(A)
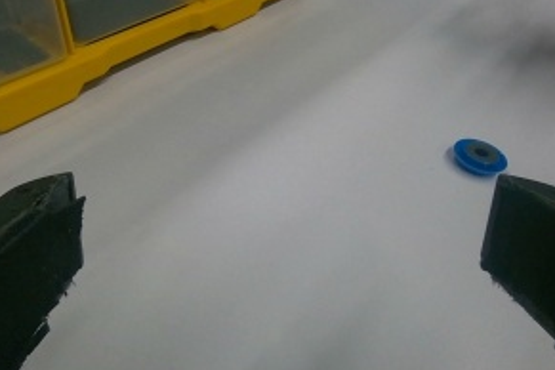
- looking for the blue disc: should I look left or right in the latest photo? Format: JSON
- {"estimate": "right"}
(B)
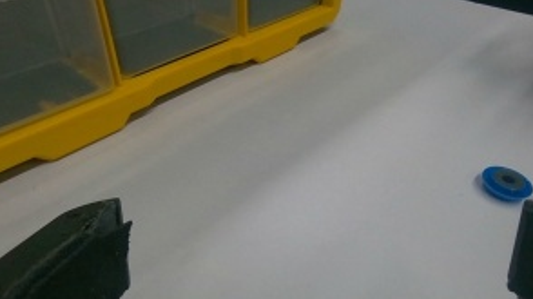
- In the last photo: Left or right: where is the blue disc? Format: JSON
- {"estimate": "right"}
